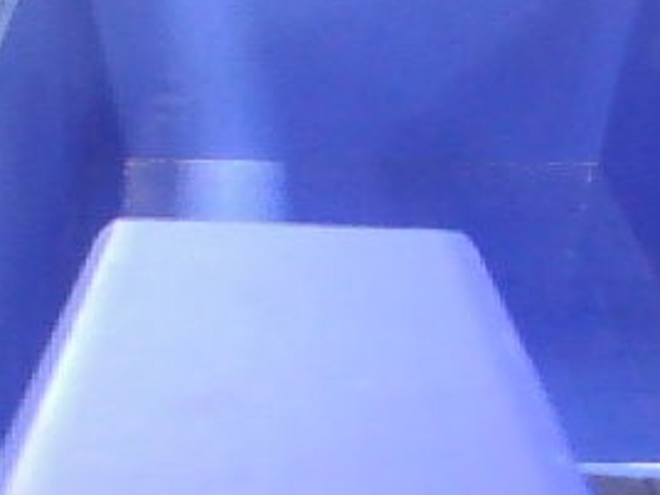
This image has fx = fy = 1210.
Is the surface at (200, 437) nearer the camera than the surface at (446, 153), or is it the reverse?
The nearer one is the surface at (200, 437).

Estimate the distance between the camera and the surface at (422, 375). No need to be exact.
Close to 9 cm.

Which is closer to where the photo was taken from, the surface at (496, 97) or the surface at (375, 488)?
The surface at (375, 488) is in front.

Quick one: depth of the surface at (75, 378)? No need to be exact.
9 cm from the camera.

